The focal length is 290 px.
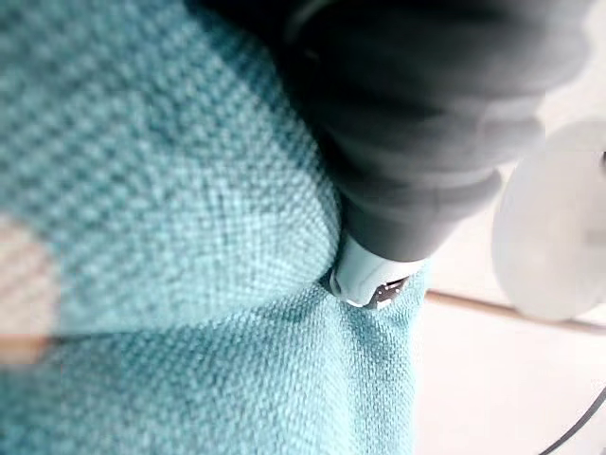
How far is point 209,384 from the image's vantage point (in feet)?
0.213

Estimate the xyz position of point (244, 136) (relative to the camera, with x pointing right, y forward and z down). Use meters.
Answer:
(-0.014, 0.060, -0.021)

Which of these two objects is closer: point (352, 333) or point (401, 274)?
point (401, 274)

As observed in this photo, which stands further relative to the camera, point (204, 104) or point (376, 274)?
point (376, 274)

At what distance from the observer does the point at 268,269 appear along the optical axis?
70mm

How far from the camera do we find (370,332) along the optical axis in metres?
0.109

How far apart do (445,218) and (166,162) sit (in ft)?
0.207

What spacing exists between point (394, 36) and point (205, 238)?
53 millimetres

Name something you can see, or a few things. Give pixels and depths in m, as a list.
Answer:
- teal cloth (170, 238): 0.060 m

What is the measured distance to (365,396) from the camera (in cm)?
10.0

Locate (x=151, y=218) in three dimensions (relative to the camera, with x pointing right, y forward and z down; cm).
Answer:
(-3.2, 5.9, -0.3)

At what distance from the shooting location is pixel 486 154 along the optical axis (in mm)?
63

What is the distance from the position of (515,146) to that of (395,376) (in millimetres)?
86

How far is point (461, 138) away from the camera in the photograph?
59mm

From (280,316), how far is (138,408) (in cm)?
3.6

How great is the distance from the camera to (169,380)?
0.062m

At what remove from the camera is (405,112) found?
5.6cm

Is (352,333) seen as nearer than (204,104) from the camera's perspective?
No
